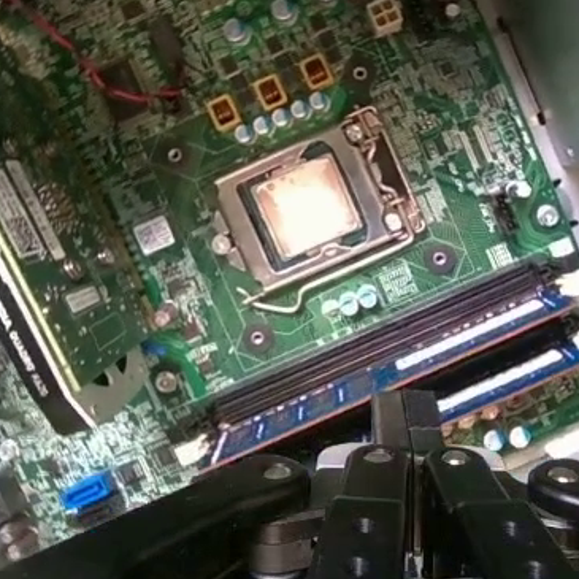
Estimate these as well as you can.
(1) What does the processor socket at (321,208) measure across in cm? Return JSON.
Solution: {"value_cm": 6.9}
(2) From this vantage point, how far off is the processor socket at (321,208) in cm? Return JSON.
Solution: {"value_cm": 23.0}
